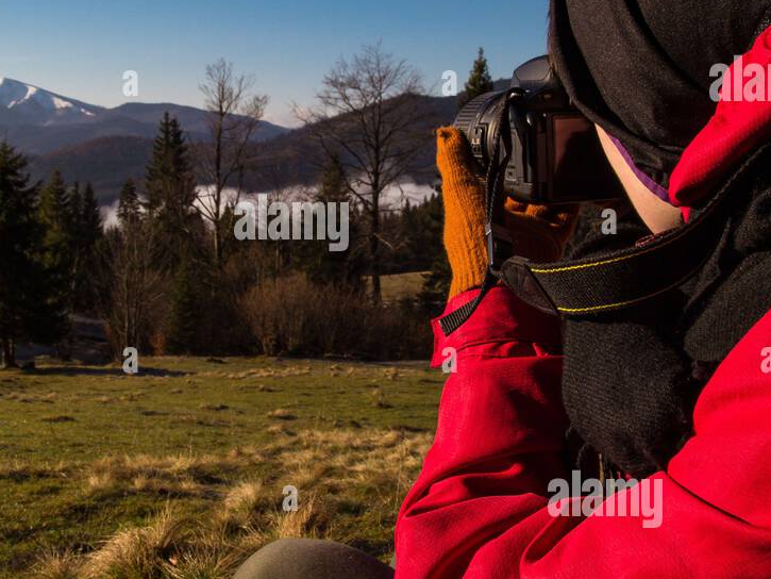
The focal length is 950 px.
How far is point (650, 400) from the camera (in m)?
0.504
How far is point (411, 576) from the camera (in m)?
0.527
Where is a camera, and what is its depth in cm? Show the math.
Pixel: (538, 141)
Opposite edges: (483, 94), (607, 200)
Size in pixels = √((607 - 483)² + (200 - 94)²) = 163 px
Real size ≈ 11.1 cm
Distance from the camera = focal length × real size / size in pixels = 950 × 11.1 / 163 = 64.7 cm
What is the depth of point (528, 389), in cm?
60.1
